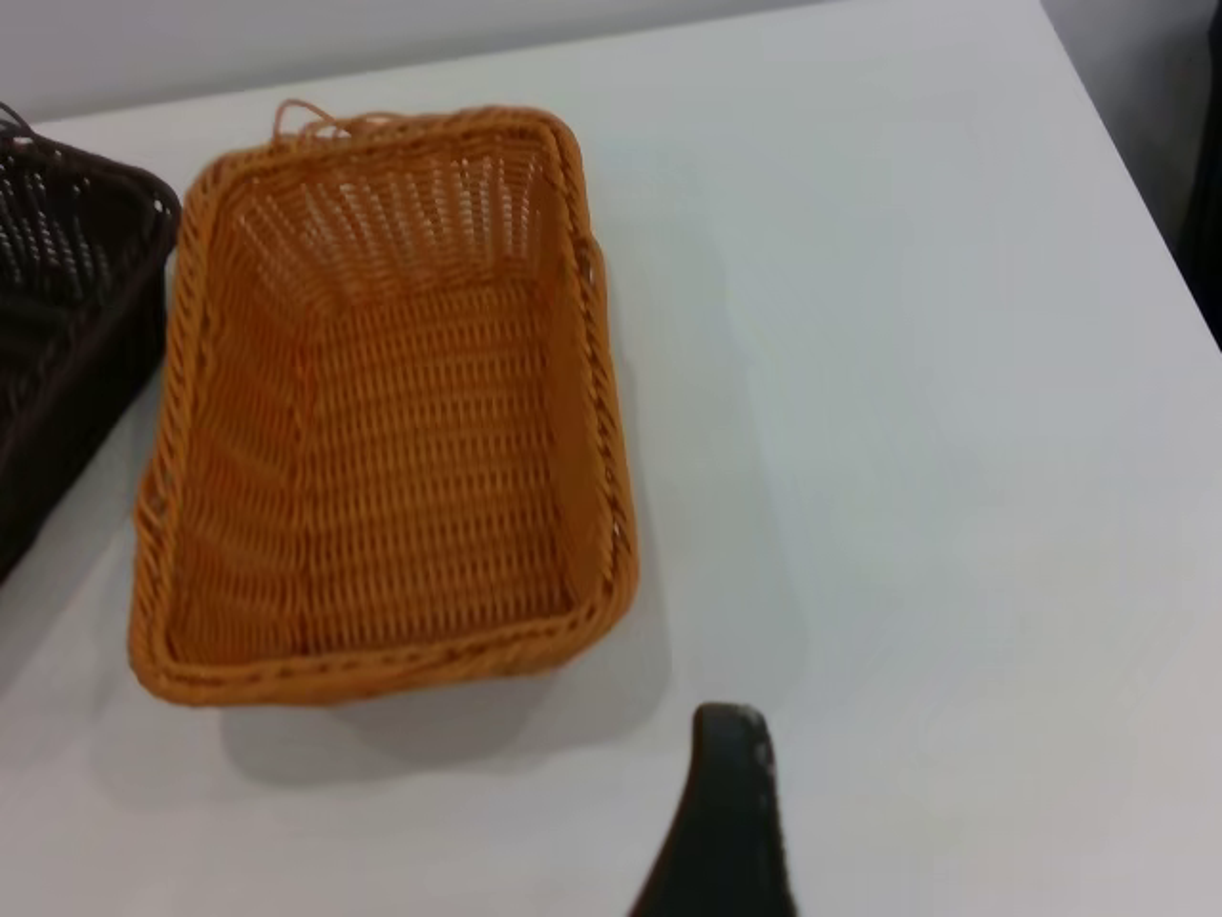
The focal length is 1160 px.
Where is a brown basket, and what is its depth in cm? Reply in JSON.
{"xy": [382, 421], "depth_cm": 58.5}
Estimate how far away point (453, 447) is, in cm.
57.1
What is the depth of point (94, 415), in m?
0.583
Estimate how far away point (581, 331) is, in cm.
50.2
